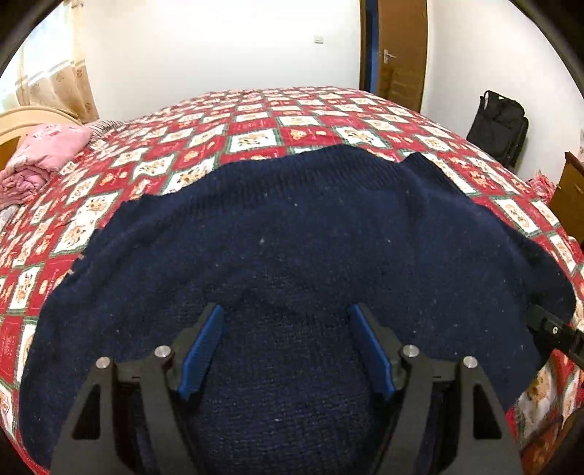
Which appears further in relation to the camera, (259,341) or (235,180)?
(235,180)

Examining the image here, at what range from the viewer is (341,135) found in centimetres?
35.2

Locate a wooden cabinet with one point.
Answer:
(569, 194)

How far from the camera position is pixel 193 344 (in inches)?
3.03

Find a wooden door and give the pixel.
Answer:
[398,55]

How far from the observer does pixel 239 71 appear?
1.439 meters

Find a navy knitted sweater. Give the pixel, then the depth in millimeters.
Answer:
(292, 227), 152 millimeters

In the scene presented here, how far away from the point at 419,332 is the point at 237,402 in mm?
94

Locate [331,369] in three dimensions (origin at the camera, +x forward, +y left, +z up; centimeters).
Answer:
(8.7, -2.1, -5.3)

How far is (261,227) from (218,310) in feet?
0.223

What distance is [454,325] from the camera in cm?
9.6

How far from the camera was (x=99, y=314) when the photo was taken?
0.108 m

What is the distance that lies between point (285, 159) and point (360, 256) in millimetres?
125

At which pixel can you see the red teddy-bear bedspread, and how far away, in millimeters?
(256, 121), 430 millimeters

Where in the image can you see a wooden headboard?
[22,121]

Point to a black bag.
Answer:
[500, 124]

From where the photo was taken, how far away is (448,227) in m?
0.140

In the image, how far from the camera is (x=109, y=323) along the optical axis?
0.340ft

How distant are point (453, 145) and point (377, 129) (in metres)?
0.204

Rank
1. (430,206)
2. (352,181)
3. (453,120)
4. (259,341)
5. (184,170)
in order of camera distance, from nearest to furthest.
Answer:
1. (259,341)
2. (430,206)
3. (352,181)
4. (184,170)
5. (453,120)

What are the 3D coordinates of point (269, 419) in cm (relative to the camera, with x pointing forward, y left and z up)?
(7.1, 0.6, -6.8)

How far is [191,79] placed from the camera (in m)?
1.341

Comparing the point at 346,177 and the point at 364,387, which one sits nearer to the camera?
the point at 364,387
